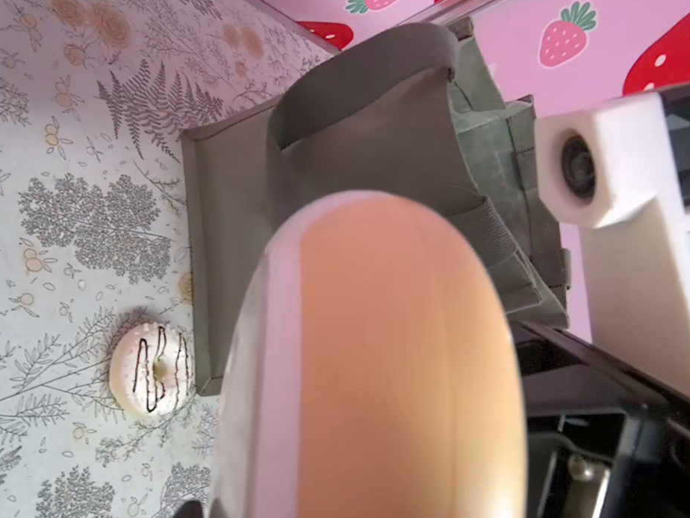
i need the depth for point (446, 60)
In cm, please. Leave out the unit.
29
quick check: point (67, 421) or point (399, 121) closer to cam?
point (399, 121)
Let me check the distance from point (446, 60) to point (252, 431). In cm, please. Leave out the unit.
26
